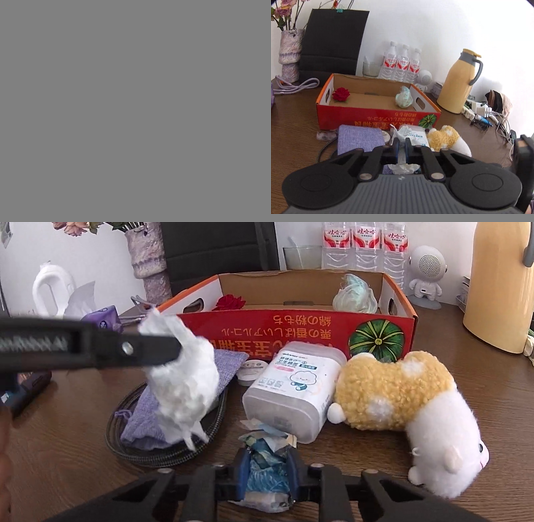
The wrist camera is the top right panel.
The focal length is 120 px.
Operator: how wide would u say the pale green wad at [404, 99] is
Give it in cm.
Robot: 6.5 cm
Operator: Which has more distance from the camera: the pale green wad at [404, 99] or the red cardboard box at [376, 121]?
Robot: the pale green wad
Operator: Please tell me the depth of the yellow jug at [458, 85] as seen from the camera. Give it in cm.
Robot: 51.3 cm
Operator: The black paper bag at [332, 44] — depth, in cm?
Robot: 36.2 cm
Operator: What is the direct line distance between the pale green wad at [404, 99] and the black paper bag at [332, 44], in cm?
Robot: 35.1 cm
